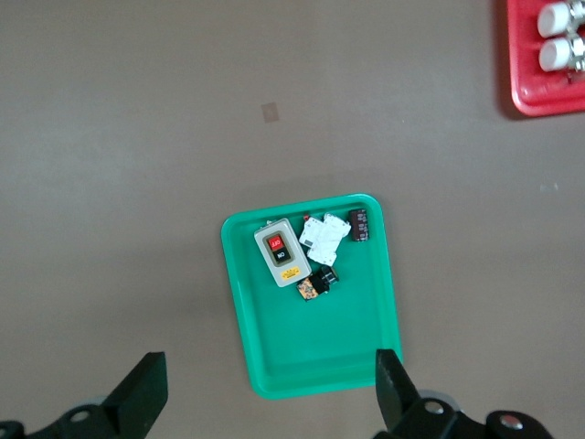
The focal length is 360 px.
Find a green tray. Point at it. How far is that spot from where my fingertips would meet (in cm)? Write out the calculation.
Where the fingertips would meet: at (273, 357), depth: about 16.4 cm
Green tray: at (313, 347), depth: about 62.9 cm
Ahead = object depth - fingertip depth = 62.9 - 16.4 = 46.5 cm
Right of the fingertips: about 4.3 cm
Down from the fingertips: about 15.8 cm
Distance = sqrt(ahead^2 + right^2 + down^2) = sqrt(46.5^2 + 4.3^2 + 15.8^2) = 49.3 cm
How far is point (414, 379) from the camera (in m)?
0.636
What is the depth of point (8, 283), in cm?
63.0
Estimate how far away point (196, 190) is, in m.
0.597
